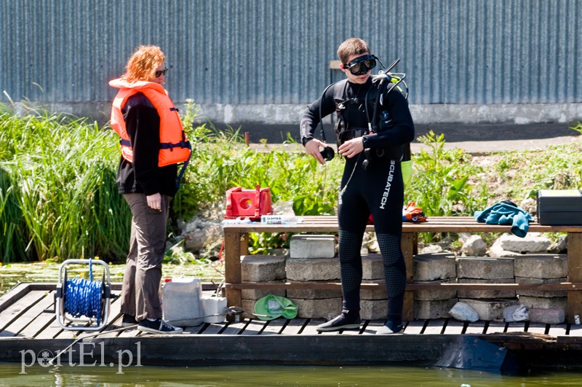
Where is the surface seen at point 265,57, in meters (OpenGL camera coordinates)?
(-0.38, 2.03, -28.53)

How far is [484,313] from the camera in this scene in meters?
14.2

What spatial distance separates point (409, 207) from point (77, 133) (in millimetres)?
9272

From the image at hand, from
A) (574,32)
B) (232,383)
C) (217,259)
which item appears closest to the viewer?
(232,383)

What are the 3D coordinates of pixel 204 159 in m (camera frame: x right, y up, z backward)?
(-1.04, 0.40, -22.86)

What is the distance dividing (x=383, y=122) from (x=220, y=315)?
2107 mm

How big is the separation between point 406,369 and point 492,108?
15.1m

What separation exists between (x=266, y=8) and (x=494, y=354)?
1600 cm

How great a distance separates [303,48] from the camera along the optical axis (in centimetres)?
2836

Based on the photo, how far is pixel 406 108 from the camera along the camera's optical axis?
1316cm

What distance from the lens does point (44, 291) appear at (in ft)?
54.4

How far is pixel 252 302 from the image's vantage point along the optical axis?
1451cm

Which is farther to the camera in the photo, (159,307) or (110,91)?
(110,91)

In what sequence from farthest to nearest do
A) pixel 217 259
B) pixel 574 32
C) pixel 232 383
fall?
pixel 574 32 > pixel 217 259 > pixel 232 383

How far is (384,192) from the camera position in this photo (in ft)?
42.8

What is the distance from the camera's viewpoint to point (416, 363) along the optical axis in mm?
13187

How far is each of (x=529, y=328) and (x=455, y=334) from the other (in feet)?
3.26

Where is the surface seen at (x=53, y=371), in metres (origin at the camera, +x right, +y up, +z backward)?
(-1.63, -1.22, -13.08)

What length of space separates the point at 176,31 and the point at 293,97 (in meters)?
2.03

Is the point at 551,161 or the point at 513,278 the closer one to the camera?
the point at 513,278

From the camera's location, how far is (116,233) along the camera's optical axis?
69.6ft

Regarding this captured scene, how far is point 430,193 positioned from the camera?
815 inches
